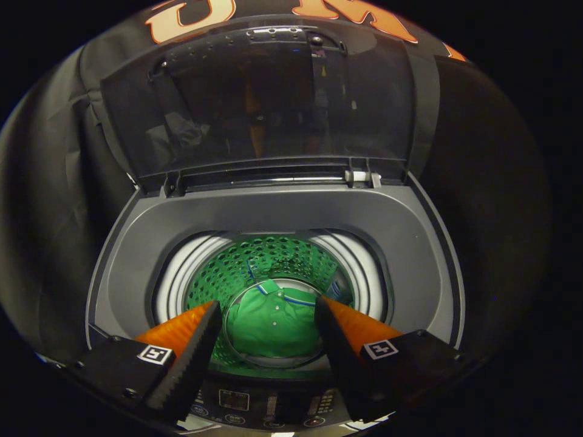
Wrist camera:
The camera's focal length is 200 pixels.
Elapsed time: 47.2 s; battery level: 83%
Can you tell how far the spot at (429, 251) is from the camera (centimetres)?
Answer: 16.3 centimeters
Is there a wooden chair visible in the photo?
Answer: No, there is no wooden chair visible in the photo.
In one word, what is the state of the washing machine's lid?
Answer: Open
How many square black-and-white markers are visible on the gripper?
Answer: Two markers
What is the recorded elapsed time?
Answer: 47.2 s
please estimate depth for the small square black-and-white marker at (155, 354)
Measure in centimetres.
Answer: 5.1 centimeters
